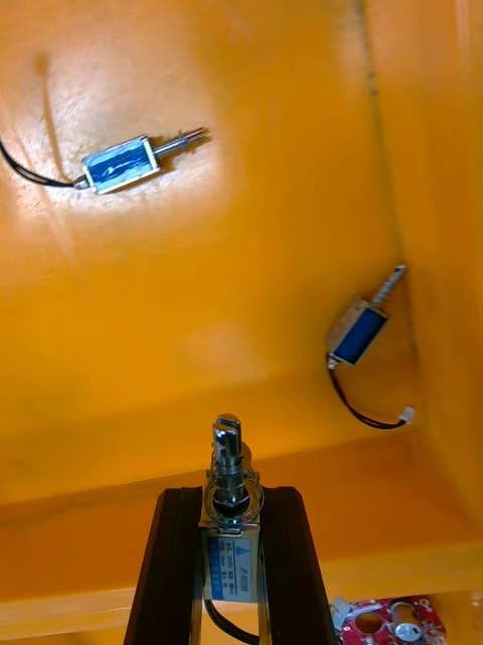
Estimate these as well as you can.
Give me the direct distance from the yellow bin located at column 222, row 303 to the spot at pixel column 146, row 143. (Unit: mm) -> around 82 mm
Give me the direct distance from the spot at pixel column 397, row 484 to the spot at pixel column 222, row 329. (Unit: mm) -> around 118 mm
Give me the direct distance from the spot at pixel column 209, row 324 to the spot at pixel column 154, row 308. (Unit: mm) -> around 30 mm
